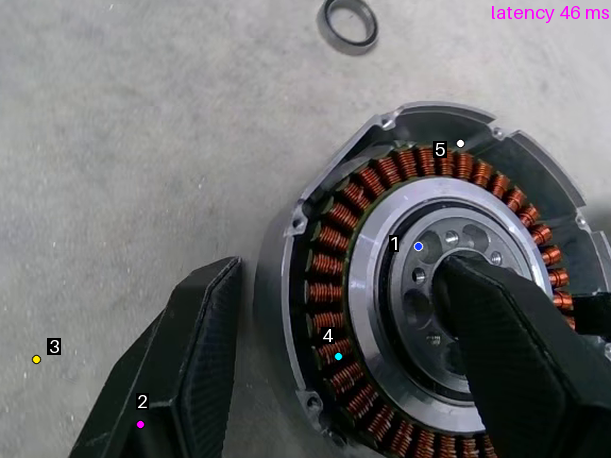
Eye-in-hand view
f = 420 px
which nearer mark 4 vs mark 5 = mark 4
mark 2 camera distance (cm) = 5.6
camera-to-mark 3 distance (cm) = 8.2
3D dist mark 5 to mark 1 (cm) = 4.2
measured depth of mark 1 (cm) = 10.1
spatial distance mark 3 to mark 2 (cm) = 4.1
